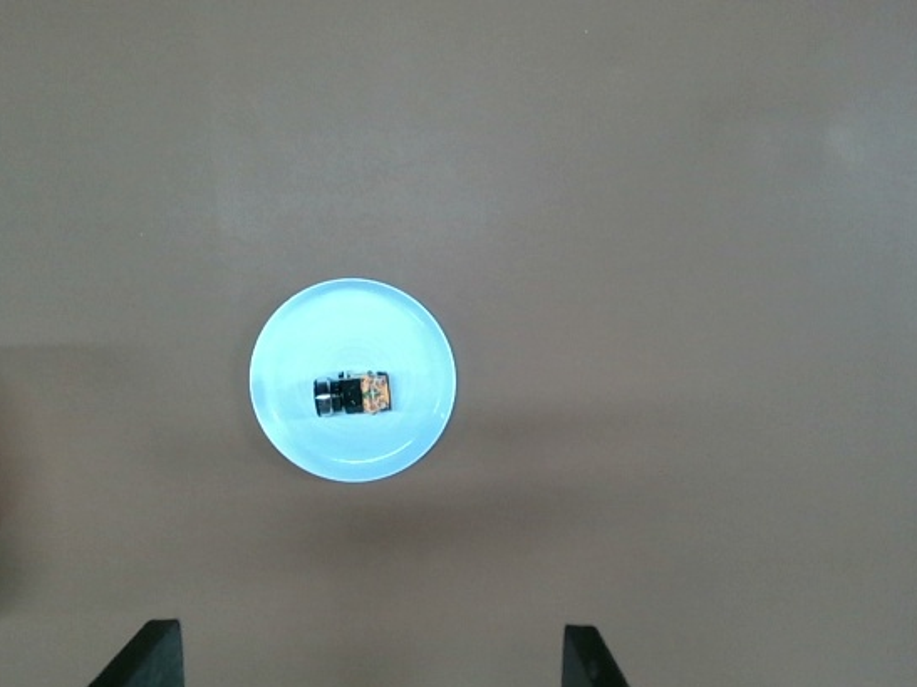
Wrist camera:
### What lateral offset do the fingertips have to make up to be aligned with the light blue plate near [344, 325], in millimeters? Tell me briefly.
Roughly 55 millimeters left for the light blue plate.

### Project the fingertip-to-light blue plate vector onto the approach axis: how long is it, in millimeters? Tell me briefly.
Close to 435 millimeters.

### Robot, how far up or down in your own frame do you need to shift to line up with the light blue plate, in millimeters? Tell me briefly.
Should be 81 millimeters up.

